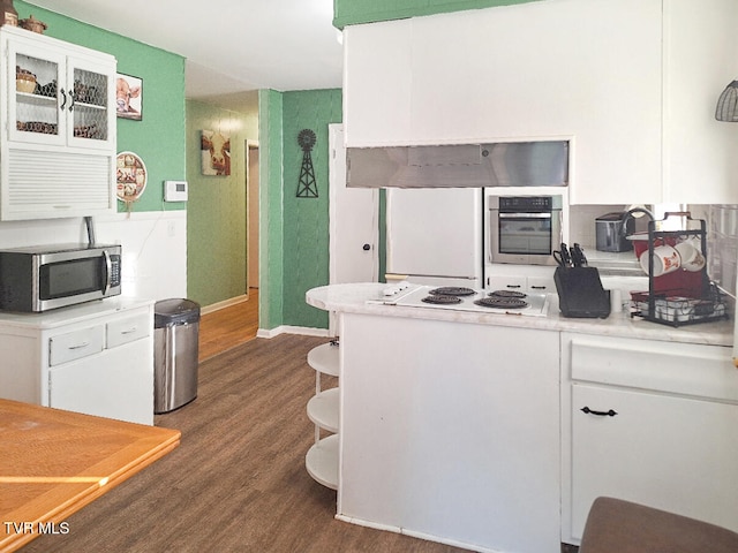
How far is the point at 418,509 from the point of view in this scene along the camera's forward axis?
2.46 m

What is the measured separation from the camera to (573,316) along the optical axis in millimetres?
2256

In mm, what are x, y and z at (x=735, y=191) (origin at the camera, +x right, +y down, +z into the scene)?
(1334, -309, 2166)

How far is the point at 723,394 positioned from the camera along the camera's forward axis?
200 cm

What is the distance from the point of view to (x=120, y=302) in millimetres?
3455

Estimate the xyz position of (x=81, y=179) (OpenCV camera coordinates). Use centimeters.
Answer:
(-162, -55, 335)

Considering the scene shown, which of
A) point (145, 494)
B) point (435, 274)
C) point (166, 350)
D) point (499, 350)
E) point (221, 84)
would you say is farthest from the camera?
point (221, 84)

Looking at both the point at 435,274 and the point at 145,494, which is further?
the point at 435,274

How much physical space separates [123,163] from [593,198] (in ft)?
10.4

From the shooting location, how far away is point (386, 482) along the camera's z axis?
251cm

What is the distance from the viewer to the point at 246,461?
10.3 ft

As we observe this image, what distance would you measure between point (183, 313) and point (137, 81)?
171 cm

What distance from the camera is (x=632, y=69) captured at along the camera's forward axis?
2246 mm

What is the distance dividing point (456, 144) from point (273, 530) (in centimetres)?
180

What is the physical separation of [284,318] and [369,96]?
12.8 ft

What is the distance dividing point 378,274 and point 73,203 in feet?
9.75

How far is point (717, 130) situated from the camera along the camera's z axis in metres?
2.16

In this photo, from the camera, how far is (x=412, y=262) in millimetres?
4613

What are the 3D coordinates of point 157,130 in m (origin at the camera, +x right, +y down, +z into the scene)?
(-1.58, -1.09, 4.43)

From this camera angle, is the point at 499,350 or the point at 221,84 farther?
the point at 221,84

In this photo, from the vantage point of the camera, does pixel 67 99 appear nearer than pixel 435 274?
Yes

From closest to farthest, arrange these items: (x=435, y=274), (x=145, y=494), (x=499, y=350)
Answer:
(x=499, y=350)
(x=145, y=494)
(x=435, y=274)

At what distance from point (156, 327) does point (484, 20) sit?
2.65m
